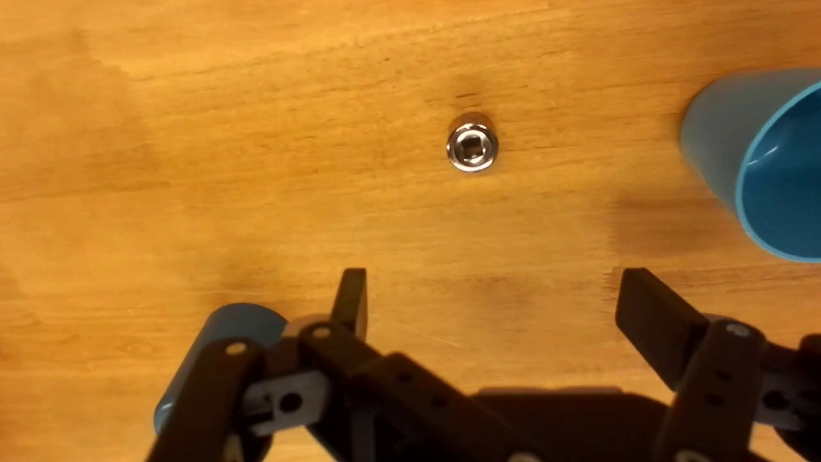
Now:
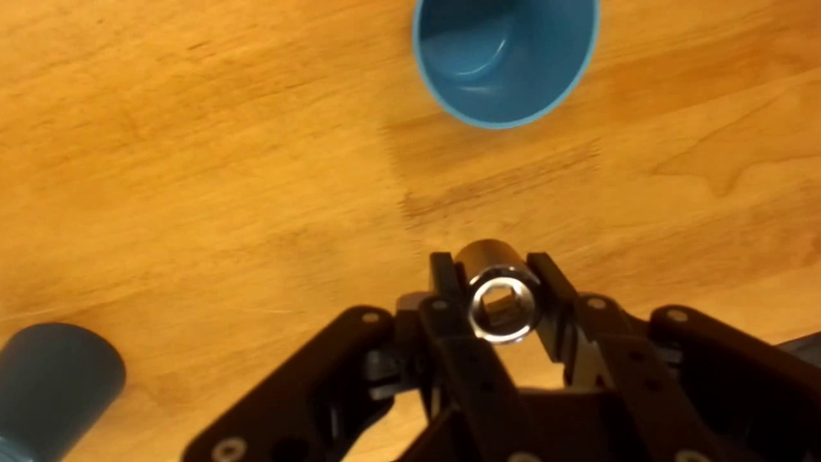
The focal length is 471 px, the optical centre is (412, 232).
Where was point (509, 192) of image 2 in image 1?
[723, 288]
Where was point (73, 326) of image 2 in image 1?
[272, 312]
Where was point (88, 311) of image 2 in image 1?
[288, 302]
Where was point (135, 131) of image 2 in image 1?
[383, 160]
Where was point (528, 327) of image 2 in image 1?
moved
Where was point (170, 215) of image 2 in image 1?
[387, 238]
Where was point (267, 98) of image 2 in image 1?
[512, 153]
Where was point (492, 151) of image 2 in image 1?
[721, 246]
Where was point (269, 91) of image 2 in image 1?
[517, 147]
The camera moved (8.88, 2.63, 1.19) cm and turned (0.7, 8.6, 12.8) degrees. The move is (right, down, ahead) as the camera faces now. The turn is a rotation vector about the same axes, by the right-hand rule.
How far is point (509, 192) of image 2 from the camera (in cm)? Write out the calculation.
Same point in image 1: (723, 288)
Lens distortion: small
With the camera's turn undone = (723, 288) rotated by (-0.7, -8.6, -12.8) degrees = (635, 232)
Shift in x = 635 − 509 = 126 px
Pixels from centre = 635 − 412 = 223 px
Depth = (focal length × move right − pixels from centre × move ahead) ÷ shift = (471 × 8.88 − 223 × 1.19) ÷ 126 = (4182.48 − 265.37) ÷ 126 = 3917.11 ÷ 126 = 31.1 cm
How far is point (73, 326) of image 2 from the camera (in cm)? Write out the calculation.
Same point in image 1: (272, 312)
Lens distortion: small
With the camera's turn undone = (272, 312) rotated by (-0.7, -8.6, -12.8) degrees = (215, 361)
Shift in x = 215 − 73 = 142 px
Pixels from centre = 215 − 412 = -197 px
Depth = (focal length × move right − pixels from centre × move ahead) ÷ shift = (471 × 8.88 − (-197) × 1.19) ÷ 142 = (4182.48 − (-234.43)) ÷ 142 = 4416.91 ÷ 142 = 31.1 cm
